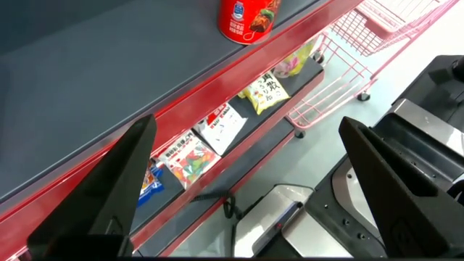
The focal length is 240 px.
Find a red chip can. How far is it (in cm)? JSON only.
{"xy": [247, 15], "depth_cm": 24.4}
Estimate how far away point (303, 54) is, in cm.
76.2
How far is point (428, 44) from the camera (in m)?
1.79
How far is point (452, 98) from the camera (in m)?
0.44
